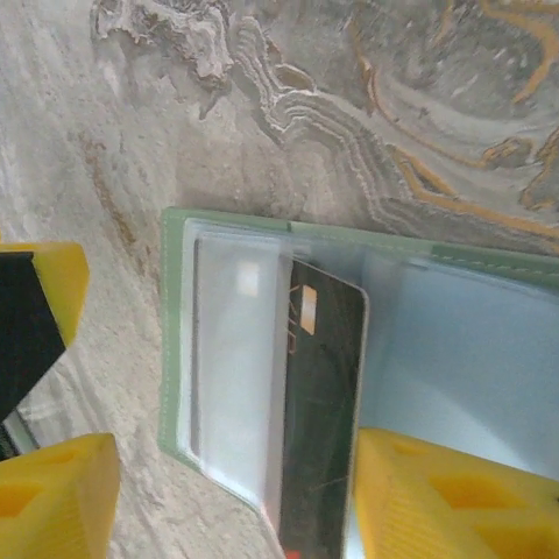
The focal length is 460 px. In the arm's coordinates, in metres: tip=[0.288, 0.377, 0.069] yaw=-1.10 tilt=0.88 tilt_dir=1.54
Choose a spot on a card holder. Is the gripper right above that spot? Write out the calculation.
Card holder: at (175, 351)
Where the gripper would land: (338, 406)
Error right in the image ≈ -0.089 m
Error up in the image ≈ -0.001 m
Image right, in the arm's axes = (cos(yaw), sin(yaw)) = (cos(-1.10), sin(-1.10)) = (0.454, -0.891)
Image up, in the arm's axes = (-sin(yaw), cos(yaw)) = (0.891, 0.454)
Move = error right · image right + error up · image up = -0.089 · (0.454, -0.891) + (-0.001) · (0.891, 0.454) = (-0.041, 0.079) m
New position = tip + move = (0.288, 0.377) + (-0.041, 0.079) = (0.247, 0.456) m
Length of the move = √((-0.041)² + 0.079²) = 0.089 m
Lined up (within 0.02 m)? 0.089 ≥ 0.02, so no
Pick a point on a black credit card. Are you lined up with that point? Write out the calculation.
Black credit card: at (322, 408)
Where the gripper would land: (338, 406)
Error right in the image ≈ -0.004 m
Error up in the image ≈ -0.002 m
Image right, in the arm's axes = (cos(yaw), sin(yaw)) = (cos(-1.10), sin(-1.10)) = (0.454, -0.891)
Image up, in the arm's axes = (-sin(yaw), cos(yaw)) = (0.891, 0.454)
Move = error right · image right + error up · image up = -0.004 · (0.454, -0.891) + (-0.002) · (0.891, 0.454) = (-0.004, 0.003) m
New position = tip + move = (0.288, 0.377) + (-0.004, 0.003) = (0.284, 0.380) m
Length of the move = √((-0.004)² + 0.003²) = 0.005 m
Lined up (within 0.02 m)? 0.005 < 0.02, so yes
